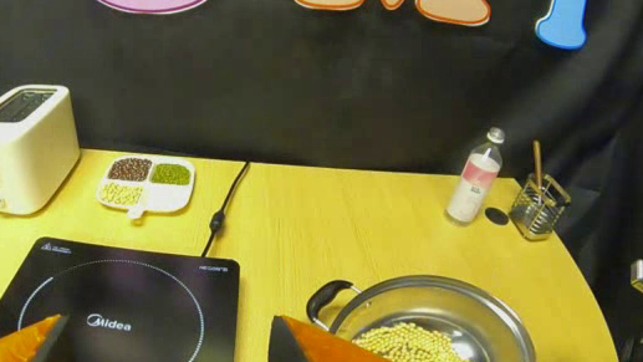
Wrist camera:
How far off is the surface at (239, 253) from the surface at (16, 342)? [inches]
That's roughly 18in.
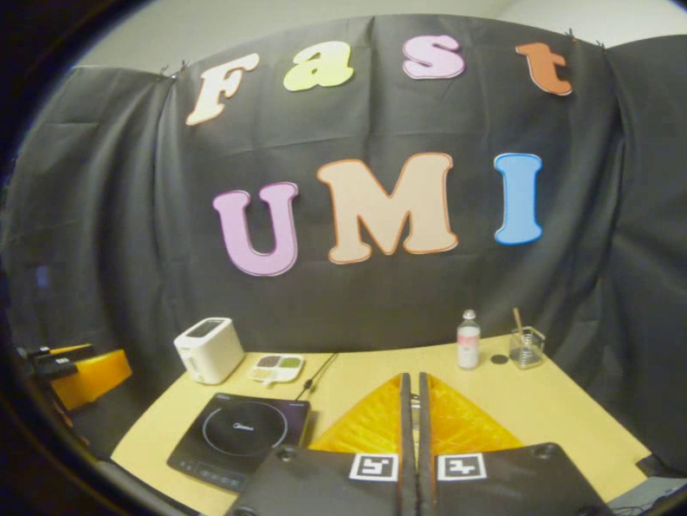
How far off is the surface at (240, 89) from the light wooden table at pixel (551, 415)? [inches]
That's roughly 53in.
